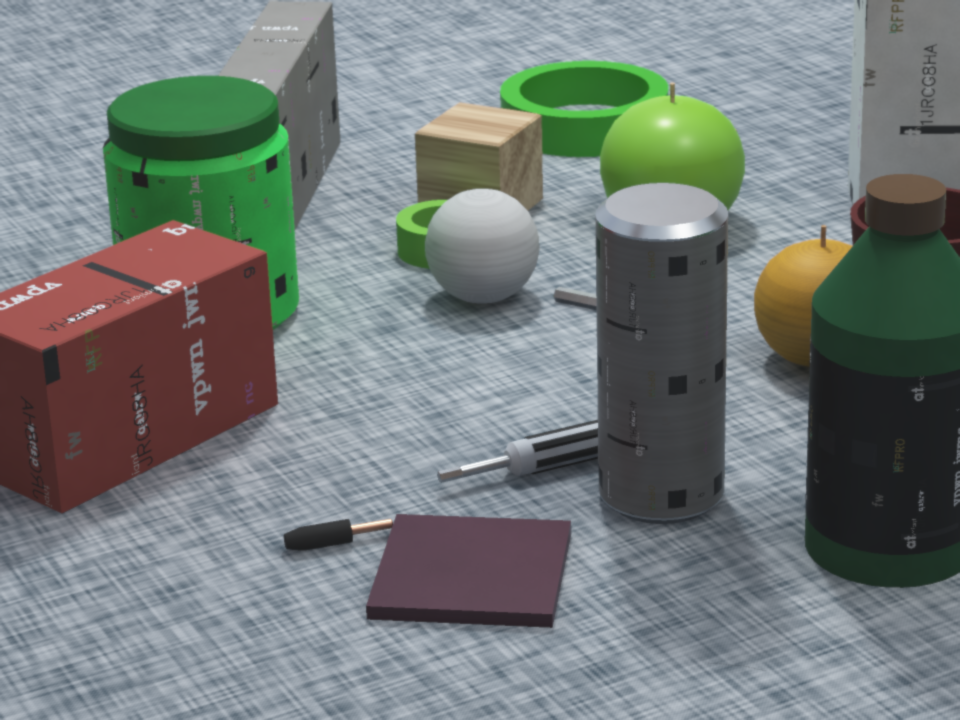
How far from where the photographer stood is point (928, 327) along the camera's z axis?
3.022ft

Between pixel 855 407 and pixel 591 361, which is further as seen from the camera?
pixel 591 361

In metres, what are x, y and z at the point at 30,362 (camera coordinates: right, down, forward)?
(-0.186, 0.001, 1.017)

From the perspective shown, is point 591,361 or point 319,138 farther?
point 319,138

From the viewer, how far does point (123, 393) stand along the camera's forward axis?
3.446ft

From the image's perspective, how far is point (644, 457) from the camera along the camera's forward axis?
1.00 metres

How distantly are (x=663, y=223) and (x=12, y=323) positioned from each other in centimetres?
28.1

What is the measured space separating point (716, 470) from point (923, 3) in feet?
1.11

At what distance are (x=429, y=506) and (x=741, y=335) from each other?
0.22 m

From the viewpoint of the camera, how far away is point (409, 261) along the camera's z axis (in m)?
1.27

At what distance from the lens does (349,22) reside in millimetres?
1635

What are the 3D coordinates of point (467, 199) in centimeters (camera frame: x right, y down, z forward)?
(-0.6, -7.8, 119.9)

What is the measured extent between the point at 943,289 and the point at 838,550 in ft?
0.38

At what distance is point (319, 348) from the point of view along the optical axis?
1.18 m

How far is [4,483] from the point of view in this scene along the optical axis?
1063mm

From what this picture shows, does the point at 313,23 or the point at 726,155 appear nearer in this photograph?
the point at 726,155

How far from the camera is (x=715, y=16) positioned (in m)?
1.62

